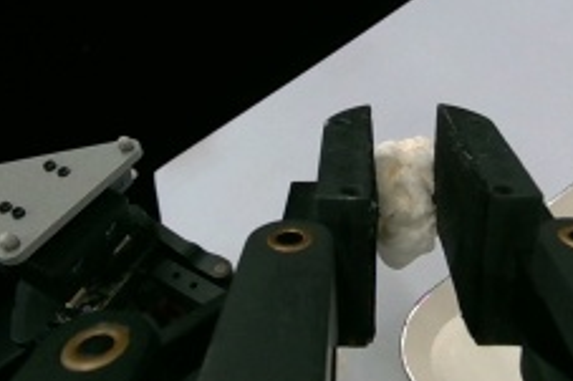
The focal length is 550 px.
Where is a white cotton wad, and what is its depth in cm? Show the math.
Pixel: (400, 157)
Edge pixels: (403, 140), (407, 264)
Span in pixels = √((407 − 403)² + (264 − 140)²) = 124 px
Real span ≈ 2.2 cm
Depth = focal length × real span / span in pixels = 550 × 2.2 / 124 = 9.8 cm
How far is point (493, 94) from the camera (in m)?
0.389
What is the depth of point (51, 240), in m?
0.198
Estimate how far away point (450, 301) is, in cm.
26.9
